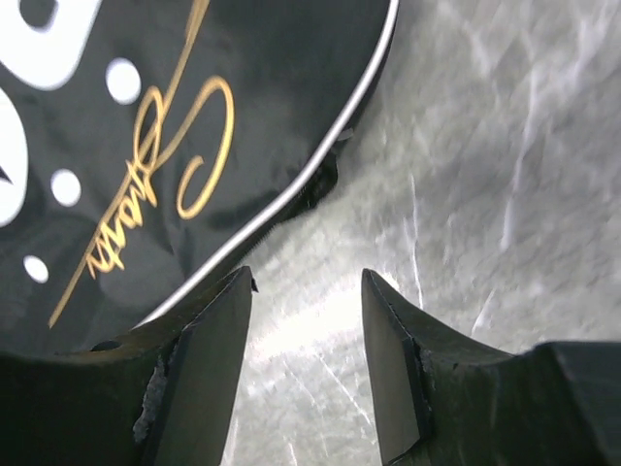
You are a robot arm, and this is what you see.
In this picture, how far from the camera is the spot at pixel 434,67?
A) 9.3 centimeters
B) 17.7 centimeters
C) 64.8 centimeters
D) 33.9 centimeters
B

Give the depth of the spot at pixel 208,118 relative to the camera.
A) 8.6 centimeters
B) 4.1 centimeters
C) 18.0 centimeters
C

Which has the larger distance to the camera, the spot at pixel 407,373 or the spot at pixel 346,201?
A) the spot at pixel 346,201
B) the spot at pixel 407,373
A

